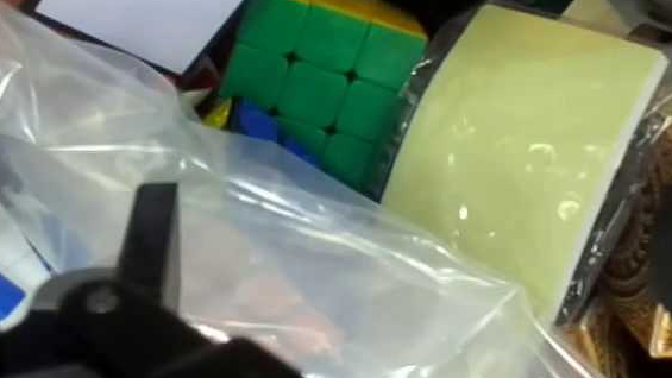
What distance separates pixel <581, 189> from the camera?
226 millimeters from the camera.
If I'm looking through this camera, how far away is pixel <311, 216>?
Close to 214 millimeters.
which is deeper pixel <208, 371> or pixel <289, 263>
Pixel <289, 263>, it's more distant.
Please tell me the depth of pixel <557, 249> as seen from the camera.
I'd estimate 229 millimeters.
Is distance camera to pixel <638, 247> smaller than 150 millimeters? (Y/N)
N.
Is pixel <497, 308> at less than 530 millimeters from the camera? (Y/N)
Y.
